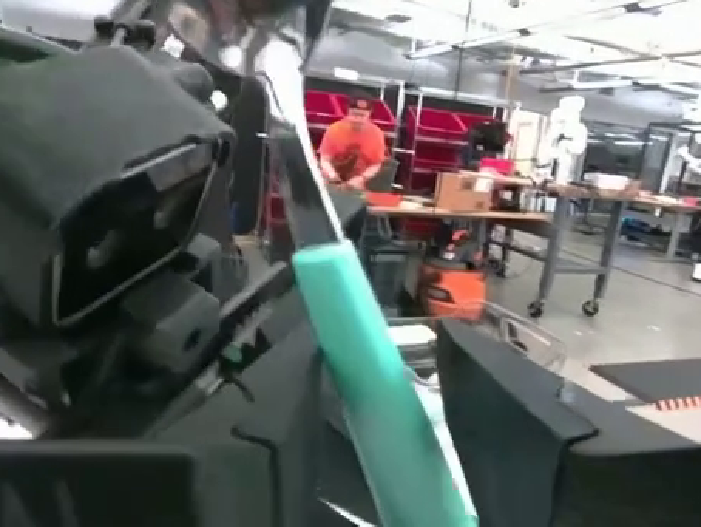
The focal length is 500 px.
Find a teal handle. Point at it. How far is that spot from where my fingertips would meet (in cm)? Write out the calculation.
Where the fingertips would meet: pixel (379, 335), depth ≈ 10.9 cm
Teal handle: pixel (406, 467), depth ≈ 9.5 cm
Forward = object depth - fingertip depth = 9.5 - 10.9 = -1.4 cm
Right of the fingertips ≈ 0.4 cm
Down from the fingertips ≈ 2.3 cm
Total distance = sqrt(forward^2 + right^2 + down^2) = sqrt((-1.4)^2 + 0.4^2 + 2.3^2) = 2.7 cm
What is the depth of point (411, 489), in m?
0.094
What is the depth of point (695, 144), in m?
5.079
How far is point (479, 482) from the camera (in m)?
0.083
